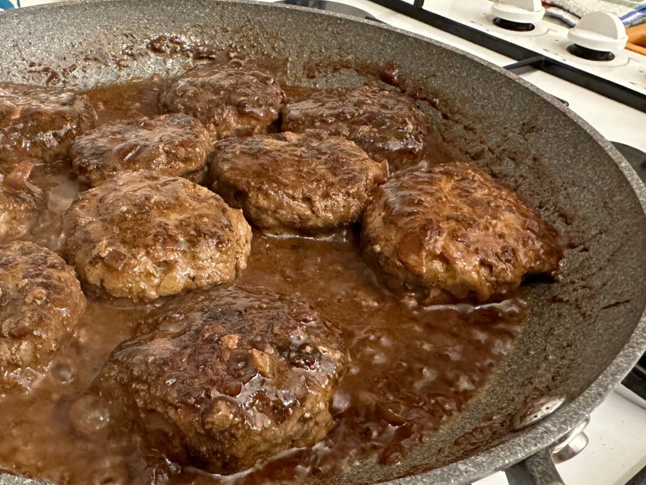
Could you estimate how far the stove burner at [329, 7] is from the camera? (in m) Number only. 0.572
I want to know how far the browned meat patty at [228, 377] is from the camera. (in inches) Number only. 12.2
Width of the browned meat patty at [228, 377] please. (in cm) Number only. 8.3
